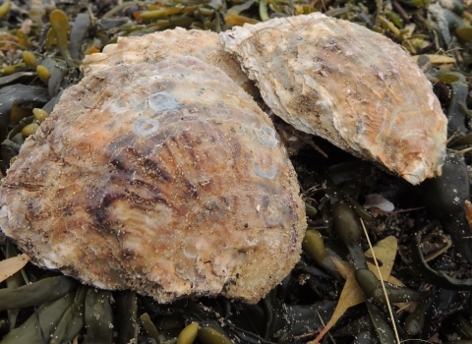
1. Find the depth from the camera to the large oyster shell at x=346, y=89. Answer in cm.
roughly 24.8 centimetres
